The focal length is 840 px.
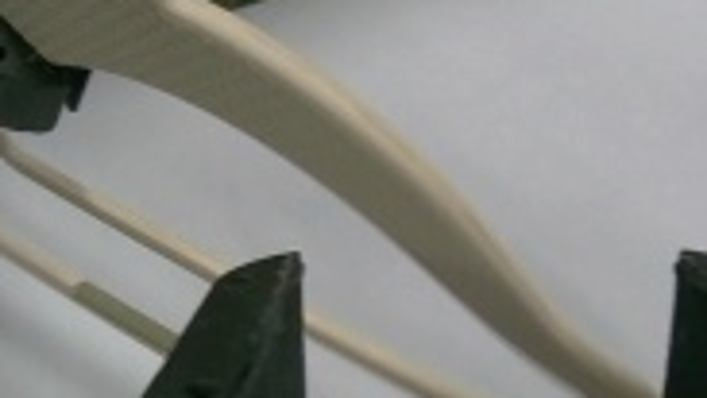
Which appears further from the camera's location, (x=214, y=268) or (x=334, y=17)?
(x=334, y=17)

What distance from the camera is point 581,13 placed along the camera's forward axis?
0.39 metres

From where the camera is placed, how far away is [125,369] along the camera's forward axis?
0.26 m

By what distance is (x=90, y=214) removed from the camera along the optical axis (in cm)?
30.9

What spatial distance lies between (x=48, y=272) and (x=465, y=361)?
14.3 cm

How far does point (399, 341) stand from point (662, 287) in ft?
0.29

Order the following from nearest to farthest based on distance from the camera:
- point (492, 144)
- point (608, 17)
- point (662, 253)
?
1. point (662, 253)
2. point (492, 144)
3. point (608, 17)

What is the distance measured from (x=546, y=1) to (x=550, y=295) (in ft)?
0.60

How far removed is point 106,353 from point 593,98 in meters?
0.21

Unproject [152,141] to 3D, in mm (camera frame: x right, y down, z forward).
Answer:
(-78, -22, 338)

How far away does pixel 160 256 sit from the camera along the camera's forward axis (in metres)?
0.29

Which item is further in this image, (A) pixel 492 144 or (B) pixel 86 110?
(B) pixel 86 110

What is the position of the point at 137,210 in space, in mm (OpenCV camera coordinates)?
(-77, 5, 308)

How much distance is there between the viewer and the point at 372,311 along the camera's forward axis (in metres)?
0.27

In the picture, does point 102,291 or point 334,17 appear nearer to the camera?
point 102,291

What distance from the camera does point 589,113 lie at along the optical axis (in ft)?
1.10

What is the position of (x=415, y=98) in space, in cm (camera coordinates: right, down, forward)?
(2.6, -4.1, 34.9)

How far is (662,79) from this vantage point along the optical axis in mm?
350

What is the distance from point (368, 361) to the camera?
25.2 centimetres

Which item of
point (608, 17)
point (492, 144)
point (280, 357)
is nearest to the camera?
point (280, 357)

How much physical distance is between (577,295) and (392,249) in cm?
6.4

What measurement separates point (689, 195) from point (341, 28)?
174mm

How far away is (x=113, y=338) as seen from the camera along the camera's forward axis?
0.27 meters
